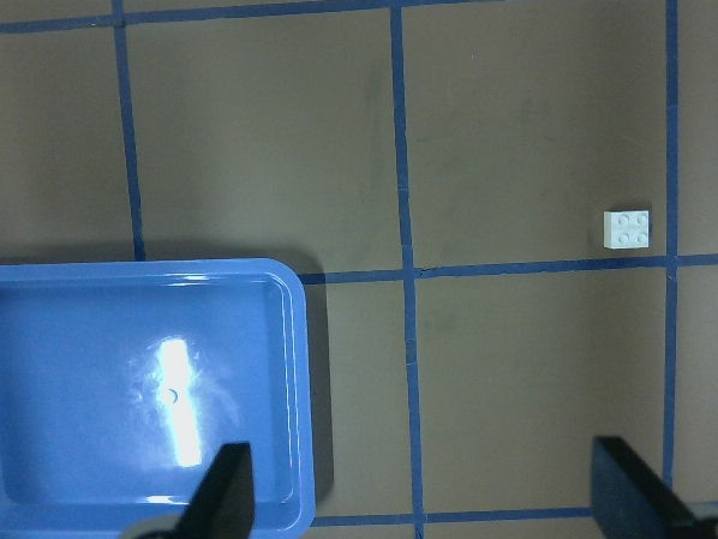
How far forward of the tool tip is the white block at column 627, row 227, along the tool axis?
0.329 meters
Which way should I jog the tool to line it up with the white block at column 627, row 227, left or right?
Right
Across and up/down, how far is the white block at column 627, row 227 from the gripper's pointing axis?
0.203 meters to the right / 0.042 meters up
